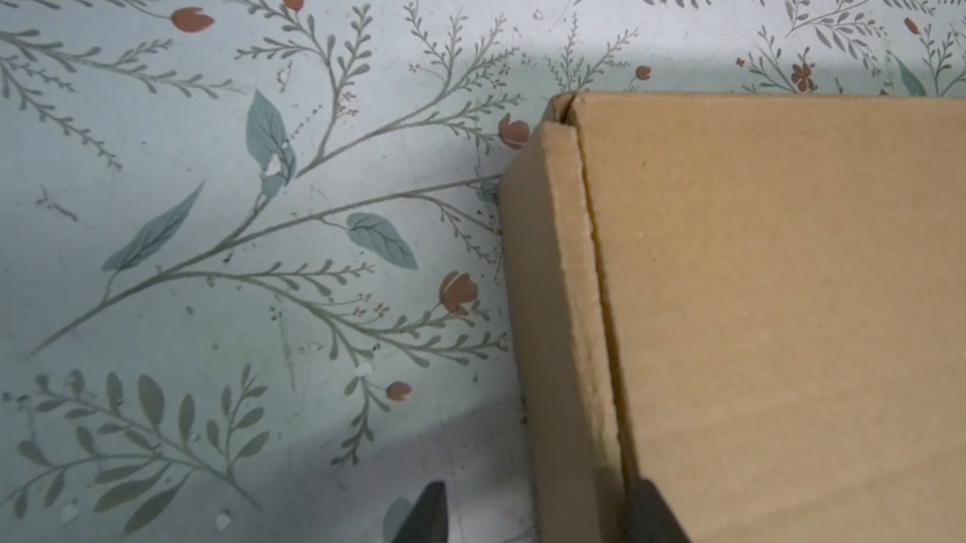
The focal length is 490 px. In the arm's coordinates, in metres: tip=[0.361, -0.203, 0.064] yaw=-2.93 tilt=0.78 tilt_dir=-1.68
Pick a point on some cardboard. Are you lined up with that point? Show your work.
Cardboard: at (875, 318)
Where the gripper would land if lowered vertically: (479, 469)
Error right in the image ~ 0.094 m
Error up in the image ~ 0.036 m
Image right, in the arm's axes = (cos(yaw), sin(yaw)) = (cos(-2.93), sin(-2.93)) = (-0.978, -0.210)
Image up, in the arm's axes = (-sin(yaw), cos(yaw)) = (0.210, -0.978)
Move = error right * image right + error up * image up = 0.094 * (-0.978, -0.210) + 0.036 * (0.210, -0.978) = (-0.084, -0.055) m
New position = tip + move = (0.361, -0.203) + (-0.084, -0.055) = (0.277, -0.258) m
Distance to move = sqrt((-0.084)**2 + (-0.055)**2) = 0.100 m
Lined up (within 0.02 m)? 0.100 >= 0.02, so no
